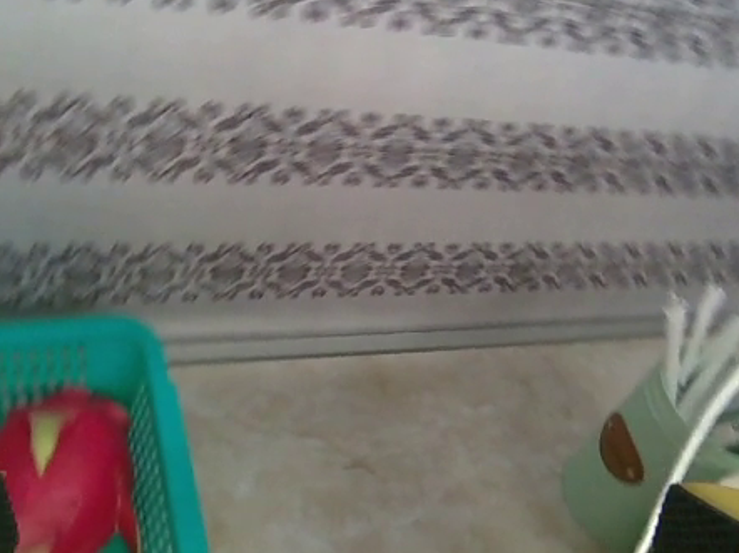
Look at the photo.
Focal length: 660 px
the point at (x=213, y=54) range from camera (centimeters) = 42.1
viewer distance to the point at (x=39, y=169) (centimeters) = 44.3
the point at (x=499, y=184) z-depth (centimeters) = 58.4
depth at the point at (x=540, y=22) (centimeters) = 47.7
Euclidean distance the point at (x=271, y=309) to the point at (x=425, y=360) (centimeters) = 15.9
the point at (x=271, y=309) depth (centimeters) = 61.8
